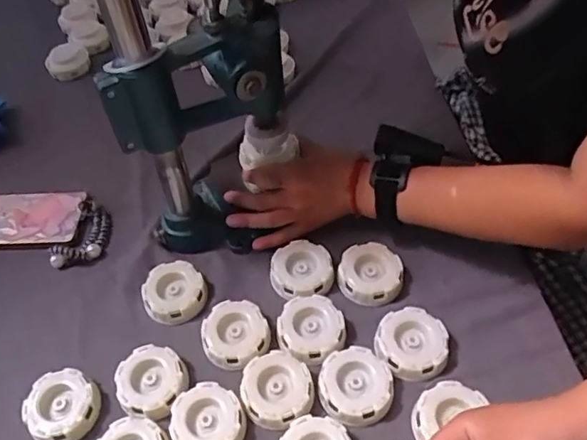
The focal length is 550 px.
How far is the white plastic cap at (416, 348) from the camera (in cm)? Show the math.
Edges: (373, 343), (449, 343)
True span ≈ 6.8 cm
Apparent span = 449 − 373 = 76 px
Distance = focal length × true span / apparent span = 550 × 6.8 / 76 = 49.2 cm
